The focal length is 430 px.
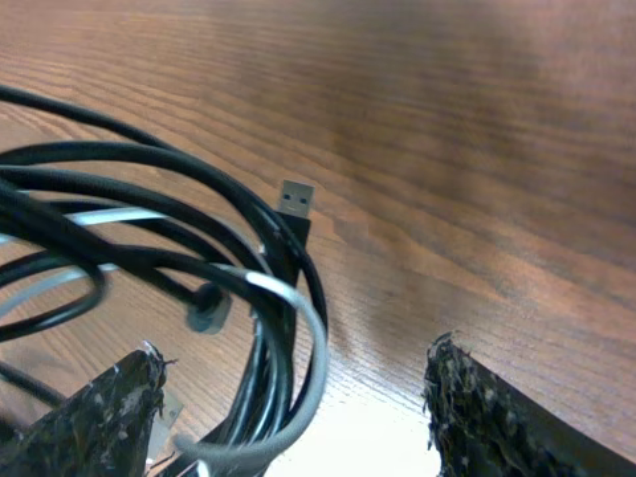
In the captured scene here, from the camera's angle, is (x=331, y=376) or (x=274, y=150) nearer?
(x=331, y=376)

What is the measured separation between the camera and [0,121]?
49.3 centimetres

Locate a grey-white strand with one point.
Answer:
[318, 355]

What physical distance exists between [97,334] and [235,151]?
0.627ft

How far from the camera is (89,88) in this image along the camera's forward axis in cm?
41.6

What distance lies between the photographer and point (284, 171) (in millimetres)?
287

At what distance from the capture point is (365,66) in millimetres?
274

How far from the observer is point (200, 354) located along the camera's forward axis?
29.0 cm

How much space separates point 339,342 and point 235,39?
0.244 meters

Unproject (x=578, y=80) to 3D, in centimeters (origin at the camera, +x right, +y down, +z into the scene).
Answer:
(12.6, -7.7, 21.9)

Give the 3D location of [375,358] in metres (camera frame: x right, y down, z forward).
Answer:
(0.031, 0.065, 0.237)

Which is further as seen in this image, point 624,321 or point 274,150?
point 274,150

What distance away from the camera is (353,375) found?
0.790 feet

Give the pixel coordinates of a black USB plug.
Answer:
[298,203]

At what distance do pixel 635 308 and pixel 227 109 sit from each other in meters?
0.272

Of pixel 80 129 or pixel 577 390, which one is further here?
pixel 80 129

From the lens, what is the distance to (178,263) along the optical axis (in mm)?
111

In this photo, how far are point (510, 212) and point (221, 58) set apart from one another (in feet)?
0.798

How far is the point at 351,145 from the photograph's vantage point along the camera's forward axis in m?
0.268
